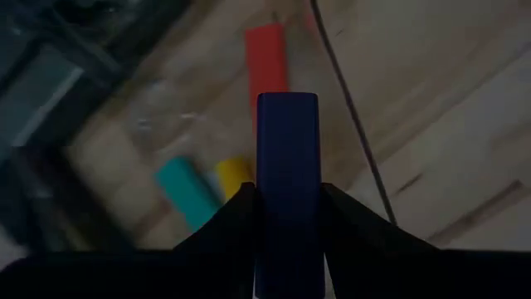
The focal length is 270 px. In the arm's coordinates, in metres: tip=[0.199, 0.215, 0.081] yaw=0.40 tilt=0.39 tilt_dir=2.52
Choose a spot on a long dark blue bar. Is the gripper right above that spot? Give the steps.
Long dark blue bar: at (285, 166)
Going straight down, the gripper lands at: (292, 198)
Gap right in the image ≈ 0.000 m
Gap up in the image ≈ 0.014 m
Image right, in the arm's axes = (cos(yaw), sin(yaw)) = (cos(0.40), sin(0.40)) = (0.921, 0.389)
Image up, in the arm's axes = (-sin(yaw), cos(yaw)) = (-0.389, 0.921)
Move = gap right * image right + gap up * image up = 0.000 * (0.921, 0.389) + 0.014 * (-0.389, 0.921) = (-0.005, 0.013) m
New position = tip + move = (0.199, 0.215) + (-0.005, 0.013) = (0.194, 0.228) m
Length of the move = sqrt((-0.005)^2 + 0.013^2) = 0.014 m
Lined up (within 0.02 m)? 0.014 < 0.02, so yes
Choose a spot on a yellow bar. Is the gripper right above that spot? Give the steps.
Yellow bar: at (234, 176)
Going straight down, the gripper lands at: (292, 198)
Gap right in the image ≈ -0.047 m
Gap up in the image ≈ 0.001 m
Image right, in the arm's axes = (cos(yaw), sin(yaw)) = (cos(0.40), sin(0.40)) = (0.921, 0.389)
Image up, in the arm's axes = (-sin(yaw), cos(yaw)) = (-0.389, 0.921)
Move = gap right * image right + gap up * image up = -0.047 * (0.921, 0.389) + 0.001 * (-0.389, 0.921) = (-0.044, -0.017) m
New position = tip + move = (0.199, 0.215) + (-0.044, -0.017) = (0.155, 0.198) m
Length of the move = sqrt((-0.044)^2 + (-0.017)^2) = 0.047 m
Lined up (within 0.02 m)? 0.047 >= 0.02, so no
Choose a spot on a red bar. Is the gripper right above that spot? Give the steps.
Red bar: at (267, 57)
Going straight down, the gripper lands at: (292, 198)
Gap right in the image ≈ -0.024 m
Gap up in the image ≈ 0.081 m
Image right, in the arm's axes = (cos(yaw), sin(yaw)) = (cos(0.40), sin(0.40)) = (0.921, 0.389)
Image up, in the arm's axes = (-sin(yaw), cos(yaw)) = (-0.389, 0.921)
Move = gap right * image right + gap up * image up = -0.024 * (0.921, 0.389) + 0.081 * (-0.389, 0.921) = (-0.054, 0.065) m
New position = tip + move = (0.199, 0.215) + (-0.054, 0.065) = (0.145, 0.280) m
Length of the move = sqrt((-0.054)^2 + 0.065^2) = 0.085 m
Lined up (within 0.02 m)? 0.085 >= 0.02, so no
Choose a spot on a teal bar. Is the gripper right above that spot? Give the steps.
Teal bar: at (184, 191)
Going straight down, the gripper lands at: (292, 198)
Gap right in the image ≈ -0.089 m
Gap up in the image ≈ -0.011 m, after correcting for the viewing angle (in raw pixels, the point is above the landing spot)
Image right, in the arm's axes = (cos(yaw), sin(yaw)) = (cos(0.40), sin(0.40)) = (0.921, 0.389)
Image up, in the arm's axes = (-sin(yaw), cos(yaw)) = (-0.389, 0.921)
Move = gap right * image right + gap up * image up = -0.089 * (0.921, 0.389) + (-0.011) * (-0.389, 0.921) = (-0.078, -0.045) m
New position = tip + move = (0.199, 0.215) + (-0.078, -0.045) = (0.121, 0.170) m
Length of the move = sqrt((-0.078)^2 + (-0.045)^2) = 0.090 m
Lined up (within 0.02 m)? 0.090 >= 0.02, so no
